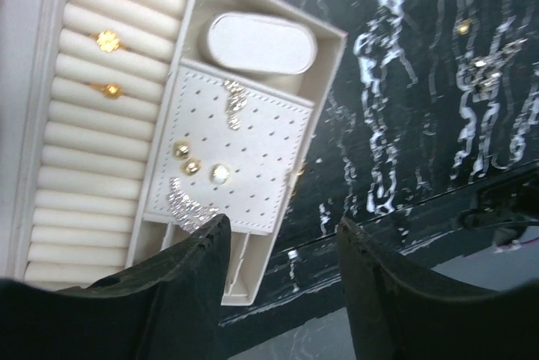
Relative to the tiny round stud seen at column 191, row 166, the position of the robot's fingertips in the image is lower.
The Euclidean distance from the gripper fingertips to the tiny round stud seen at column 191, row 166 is 0.100m.
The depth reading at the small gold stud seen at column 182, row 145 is 0.215m.
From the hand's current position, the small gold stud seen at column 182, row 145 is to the left.
